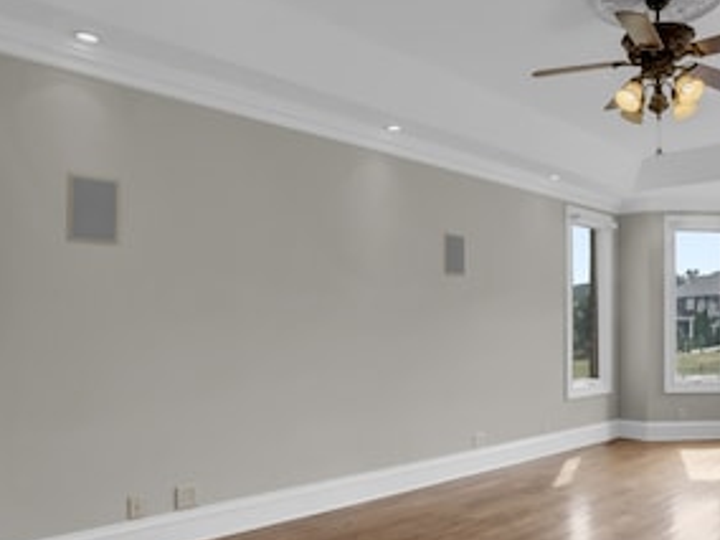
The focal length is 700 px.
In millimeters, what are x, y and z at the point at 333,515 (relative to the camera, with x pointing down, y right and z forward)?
(1643, -148, 4648)

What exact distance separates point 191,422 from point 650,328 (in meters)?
5.03

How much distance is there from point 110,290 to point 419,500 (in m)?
2.50

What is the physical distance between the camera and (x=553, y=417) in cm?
655

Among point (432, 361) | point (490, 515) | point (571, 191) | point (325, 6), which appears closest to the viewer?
point (325, 6)

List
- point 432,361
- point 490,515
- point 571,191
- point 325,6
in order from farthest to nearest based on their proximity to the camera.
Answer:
point 571,191, point 432,361, point 490,515, point 325,6

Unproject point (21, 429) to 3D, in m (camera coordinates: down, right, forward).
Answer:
(0.80, -1.60, 3.71)

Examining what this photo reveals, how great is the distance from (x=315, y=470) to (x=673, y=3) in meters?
3.51

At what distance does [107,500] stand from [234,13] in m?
2.62

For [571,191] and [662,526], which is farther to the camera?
[571,191]

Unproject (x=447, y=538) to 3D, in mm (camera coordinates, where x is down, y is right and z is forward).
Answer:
(1619, 540, 4078)

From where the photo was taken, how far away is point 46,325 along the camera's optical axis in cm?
381

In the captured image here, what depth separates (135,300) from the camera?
13.4ft

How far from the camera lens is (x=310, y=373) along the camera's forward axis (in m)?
4.76

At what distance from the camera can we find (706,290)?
7.23 metres

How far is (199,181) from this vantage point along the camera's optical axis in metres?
4.37

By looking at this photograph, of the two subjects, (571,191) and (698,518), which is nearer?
(698,518)

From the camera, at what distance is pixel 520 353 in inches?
246

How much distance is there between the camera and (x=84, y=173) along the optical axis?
13.1 ft

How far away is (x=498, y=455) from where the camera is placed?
5.92 m

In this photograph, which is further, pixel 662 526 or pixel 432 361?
pixel 432 361

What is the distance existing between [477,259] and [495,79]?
5.61 feet

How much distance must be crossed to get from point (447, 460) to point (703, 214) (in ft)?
13.4
